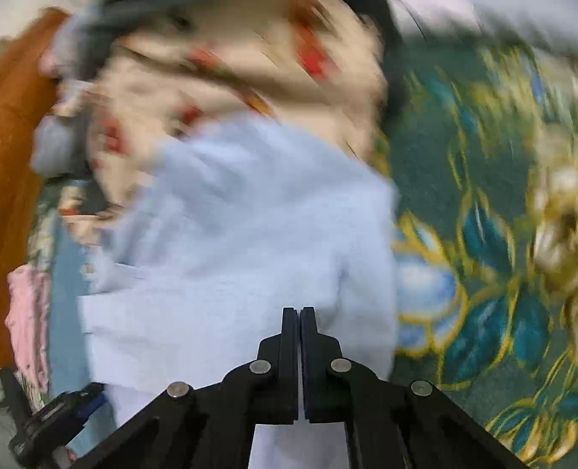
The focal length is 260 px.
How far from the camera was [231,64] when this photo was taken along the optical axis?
165 mm

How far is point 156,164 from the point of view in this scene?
8.07 inches

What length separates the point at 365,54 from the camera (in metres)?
0.171

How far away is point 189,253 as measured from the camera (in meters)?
0.205

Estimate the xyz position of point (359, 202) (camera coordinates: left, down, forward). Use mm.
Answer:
(-43, -20, 156)

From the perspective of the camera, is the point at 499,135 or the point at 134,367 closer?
the point at 499,135

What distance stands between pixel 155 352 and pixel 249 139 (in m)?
0.199

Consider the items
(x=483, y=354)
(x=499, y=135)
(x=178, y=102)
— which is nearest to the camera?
(x=483, y=354)

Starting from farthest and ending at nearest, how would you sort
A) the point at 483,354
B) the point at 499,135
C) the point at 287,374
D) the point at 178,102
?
the point at 178,102 > the point at 499,135 > the point at 483,354 > the point at 287,374

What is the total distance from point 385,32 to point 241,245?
244 mm

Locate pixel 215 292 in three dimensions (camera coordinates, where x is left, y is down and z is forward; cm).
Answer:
(5.5, 4.3, 18.7)

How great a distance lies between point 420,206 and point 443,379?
0.118 metres

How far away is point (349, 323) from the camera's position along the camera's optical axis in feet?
0.488

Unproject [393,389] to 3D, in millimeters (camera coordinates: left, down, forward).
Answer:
(-32, 47, 65)

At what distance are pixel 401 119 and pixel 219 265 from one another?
0.191m

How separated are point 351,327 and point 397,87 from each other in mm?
212

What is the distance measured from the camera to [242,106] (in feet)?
0.584

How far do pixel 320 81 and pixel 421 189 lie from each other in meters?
0.105

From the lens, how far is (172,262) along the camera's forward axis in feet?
0.699

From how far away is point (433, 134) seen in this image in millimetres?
177

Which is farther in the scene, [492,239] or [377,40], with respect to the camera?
[377,40]

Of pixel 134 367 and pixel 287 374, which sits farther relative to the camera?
pixel 134 367

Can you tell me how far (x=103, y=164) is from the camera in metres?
0.222
